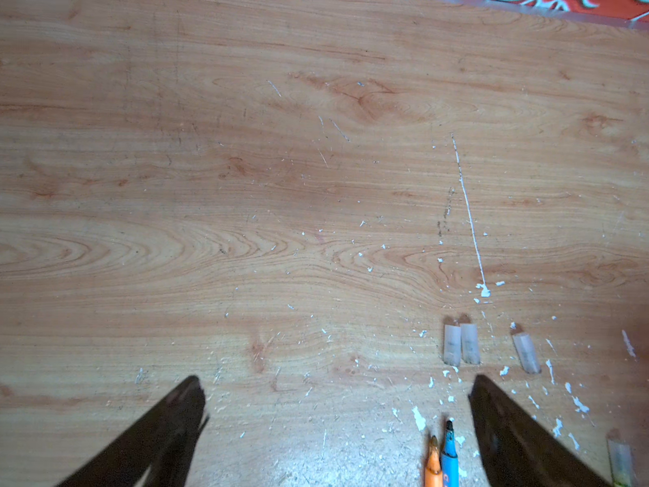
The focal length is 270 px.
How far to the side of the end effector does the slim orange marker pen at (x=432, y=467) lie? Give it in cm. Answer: right: 9.1 centimeters
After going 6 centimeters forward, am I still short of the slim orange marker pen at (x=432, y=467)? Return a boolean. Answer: true
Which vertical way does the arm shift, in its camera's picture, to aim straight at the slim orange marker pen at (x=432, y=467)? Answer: down
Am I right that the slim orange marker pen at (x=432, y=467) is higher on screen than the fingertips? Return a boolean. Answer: false
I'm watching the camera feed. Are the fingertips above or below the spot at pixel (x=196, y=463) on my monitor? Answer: above
